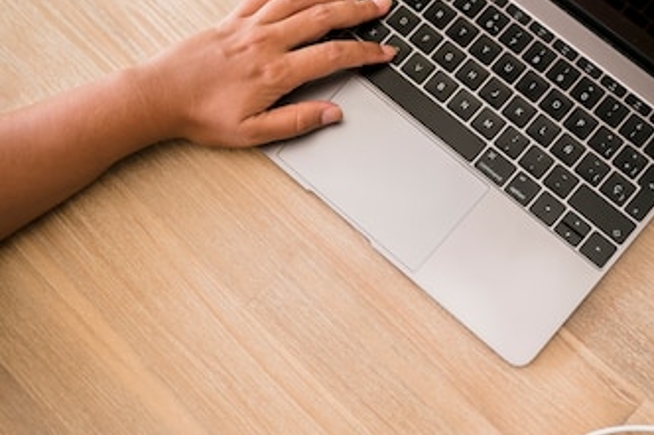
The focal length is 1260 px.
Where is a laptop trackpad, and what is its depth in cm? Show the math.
Pixel: (385, 176)
Edge pixels: (320, 130), (454, 227)
Apparent size = √((454 − 320)² + (227 − 130)²) = 165 px
Physical size ≈ 9.9 cm
Distance = focal length × physical size ÷ apparent size = 1260 × 9.9 ÷ 165 = 75.6 cm
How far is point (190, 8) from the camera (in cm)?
79.5
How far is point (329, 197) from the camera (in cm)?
74.8
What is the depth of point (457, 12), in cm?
77.0
